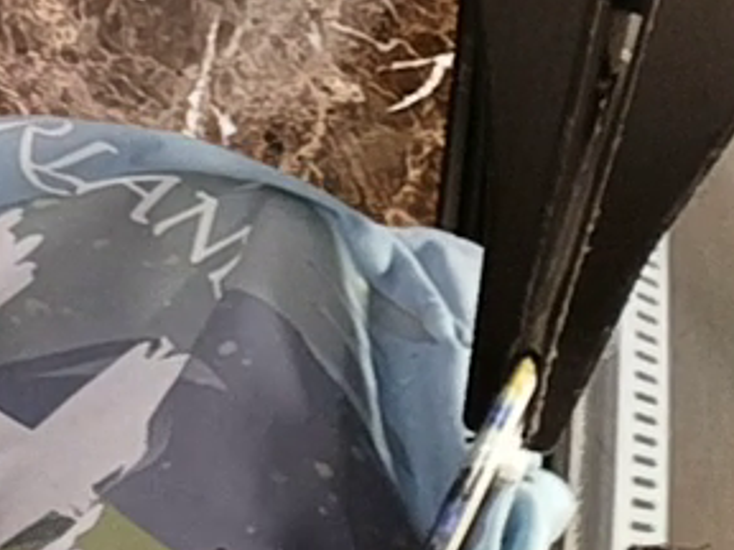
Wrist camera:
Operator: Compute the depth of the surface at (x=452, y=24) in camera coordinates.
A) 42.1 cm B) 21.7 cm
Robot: A
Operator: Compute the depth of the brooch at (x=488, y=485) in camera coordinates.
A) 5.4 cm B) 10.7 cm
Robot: B
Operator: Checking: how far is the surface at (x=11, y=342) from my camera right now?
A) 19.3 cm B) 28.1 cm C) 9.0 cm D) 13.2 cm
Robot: A
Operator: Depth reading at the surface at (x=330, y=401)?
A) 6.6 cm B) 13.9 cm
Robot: B
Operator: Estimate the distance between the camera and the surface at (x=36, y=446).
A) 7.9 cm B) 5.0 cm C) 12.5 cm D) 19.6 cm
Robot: D
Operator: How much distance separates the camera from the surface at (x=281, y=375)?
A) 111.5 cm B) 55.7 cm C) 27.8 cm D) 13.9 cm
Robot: D
